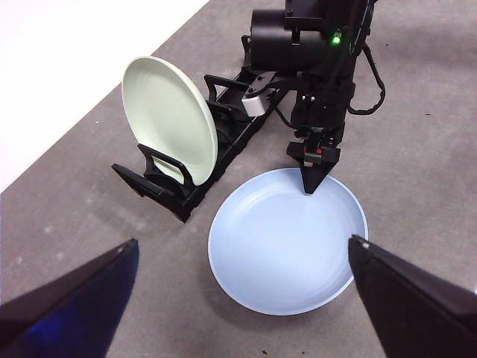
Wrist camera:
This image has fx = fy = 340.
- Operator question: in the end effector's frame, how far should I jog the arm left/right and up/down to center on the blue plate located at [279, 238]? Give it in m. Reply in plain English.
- Go 0.046 m to the right and 0.158 m down.
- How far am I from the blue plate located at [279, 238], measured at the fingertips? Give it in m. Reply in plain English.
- My estimate: 0.322 m.
